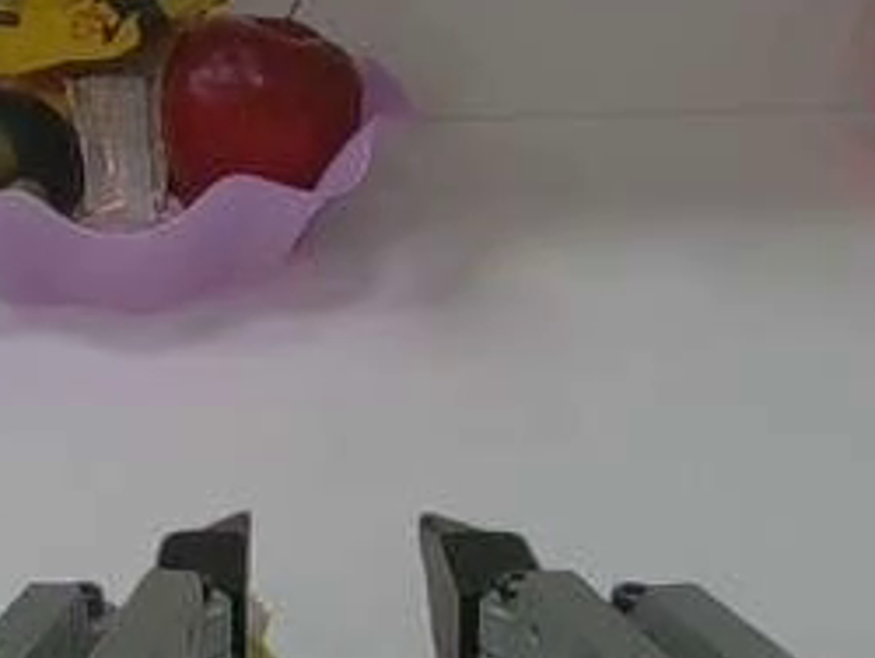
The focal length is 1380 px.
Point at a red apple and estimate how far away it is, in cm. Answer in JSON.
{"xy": [257, 99], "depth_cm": 50.3}
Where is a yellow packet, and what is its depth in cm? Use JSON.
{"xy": [85, 12], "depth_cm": 51.8}
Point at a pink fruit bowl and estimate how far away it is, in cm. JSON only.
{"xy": [246, 222], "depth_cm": 46.6}
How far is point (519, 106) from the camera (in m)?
0.651
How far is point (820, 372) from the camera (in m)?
0.449
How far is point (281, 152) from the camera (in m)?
0.504
